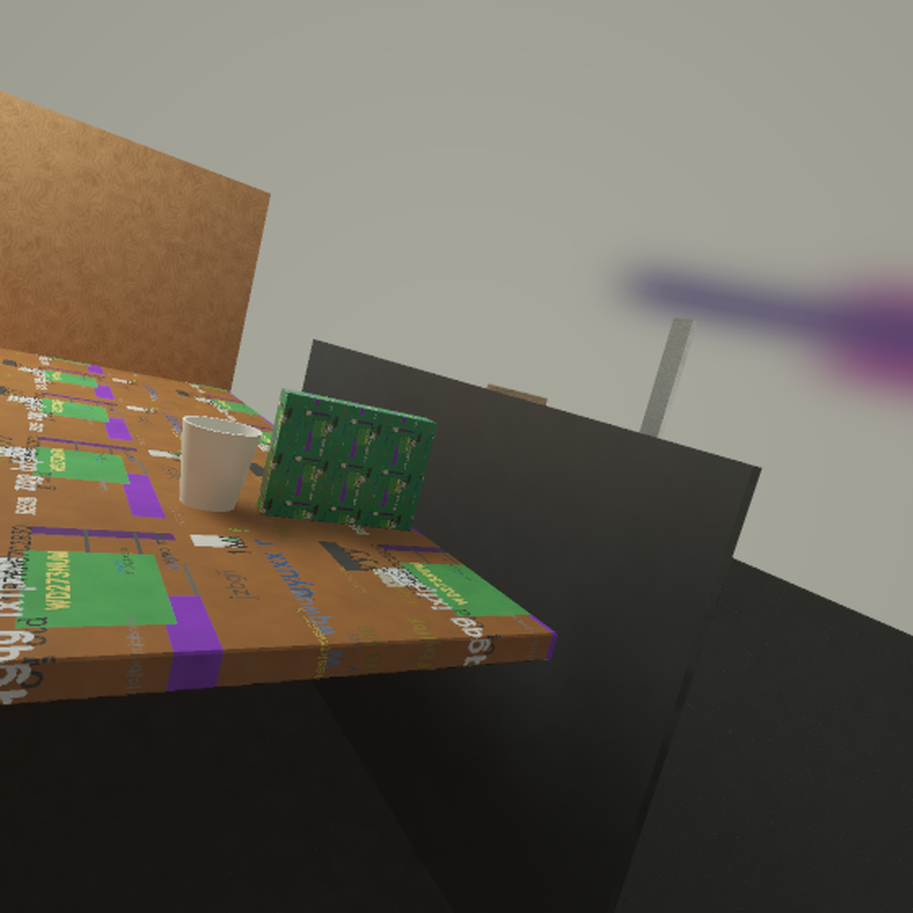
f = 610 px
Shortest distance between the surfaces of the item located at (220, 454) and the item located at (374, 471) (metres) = 0.016
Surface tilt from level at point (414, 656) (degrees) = 90
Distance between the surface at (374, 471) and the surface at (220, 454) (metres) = 0.195
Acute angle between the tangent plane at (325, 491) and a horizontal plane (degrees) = 90
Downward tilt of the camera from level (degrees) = 8
